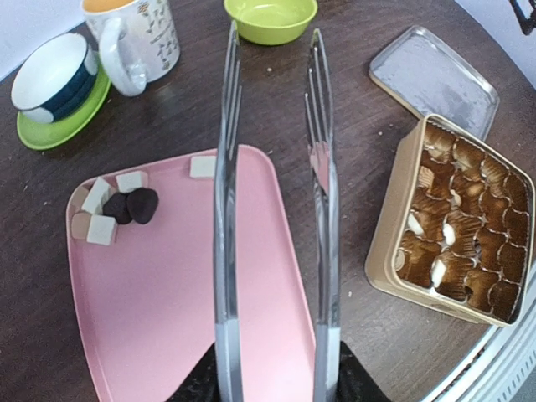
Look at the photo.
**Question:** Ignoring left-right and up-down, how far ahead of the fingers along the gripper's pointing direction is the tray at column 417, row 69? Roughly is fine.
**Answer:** 13 inches

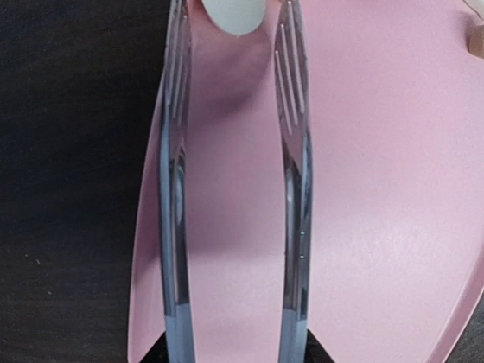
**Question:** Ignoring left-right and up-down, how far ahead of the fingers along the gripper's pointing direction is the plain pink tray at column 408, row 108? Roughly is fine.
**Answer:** 3 inches

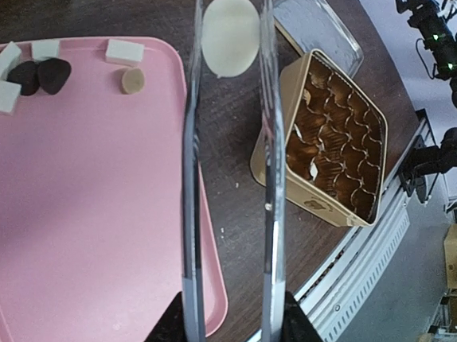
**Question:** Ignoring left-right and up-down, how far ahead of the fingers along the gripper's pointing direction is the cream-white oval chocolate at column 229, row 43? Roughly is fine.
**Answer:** 2 inches

